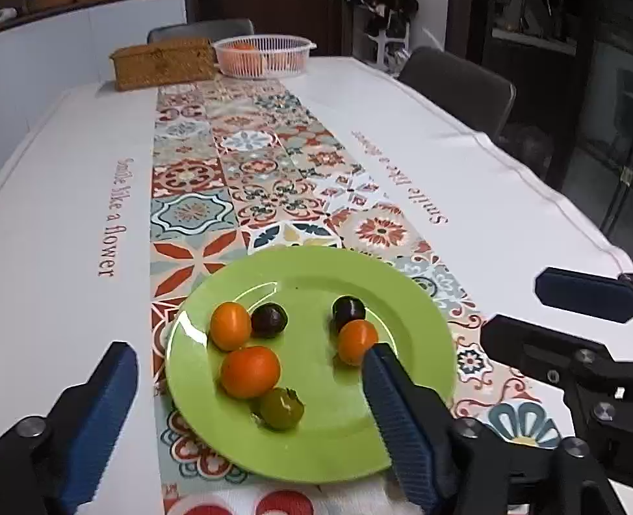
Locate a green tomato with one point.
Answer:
[282, 407]

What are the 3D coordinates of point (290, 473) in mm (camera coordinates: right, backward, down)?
(-11, -215, 130)

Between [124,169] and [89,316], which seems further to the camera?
[124,169]

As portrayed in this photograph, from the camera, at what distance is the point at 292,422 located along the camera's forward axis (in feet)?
0.803

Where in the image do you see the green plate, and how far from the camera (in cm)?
(320,448), 23.7 cm

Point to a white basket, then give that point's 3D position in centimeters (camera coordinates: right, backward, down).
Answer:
(264, 54), at (-11.1, -87.7, -49.1)

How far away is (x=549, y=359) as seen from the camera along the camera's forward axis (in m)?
0.117

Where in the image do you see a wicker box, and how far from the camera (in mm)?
(164, 62), 849 mm

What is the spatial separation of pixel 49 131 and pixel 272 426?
2.545 feet

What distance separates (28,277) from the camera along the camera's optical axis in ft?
1.134

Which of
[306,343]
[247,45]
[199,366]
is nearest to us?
[199,366]

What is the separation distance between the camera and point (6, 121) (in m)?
1.285

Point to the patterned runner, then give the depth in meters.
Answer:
(255, 175), 0.525 meters

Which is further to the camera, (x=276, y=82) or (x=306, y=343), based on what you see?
(x=276, y=82)

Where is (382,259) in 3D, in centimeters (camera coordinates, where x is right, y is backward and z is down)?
(6.8, -40.6, 0.2)

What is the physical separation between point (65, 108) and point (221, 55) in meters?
0.418

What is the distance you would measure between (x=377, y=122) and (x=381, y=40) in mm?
1585

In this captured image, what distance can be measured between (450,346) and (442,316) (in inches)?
1.17

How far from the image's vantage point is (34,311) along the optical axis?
1.026 feet

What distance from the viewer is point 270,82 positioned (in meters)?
0.895

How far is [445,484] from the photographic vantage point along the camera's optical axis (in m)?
0.072

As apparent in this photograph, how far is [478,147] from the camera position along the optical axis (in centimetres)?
65.7
